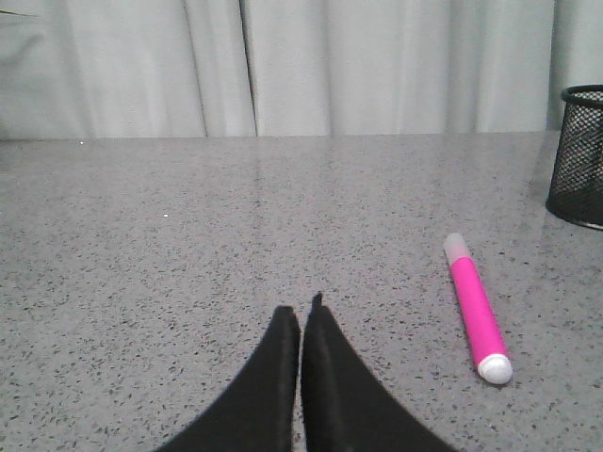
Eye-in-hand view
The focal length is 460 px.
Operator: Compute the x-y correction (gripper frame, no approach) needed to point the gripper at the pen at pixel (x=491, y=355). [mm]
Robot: The sideways and vertical offset from the gripper's axis to the pen at pixel (x=491, y=355) is 89 millimetres to the right and 69 millimetres down.
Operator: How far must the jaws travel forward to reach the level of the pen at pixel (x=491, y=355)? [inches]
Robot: Approximately 3.2 inches.
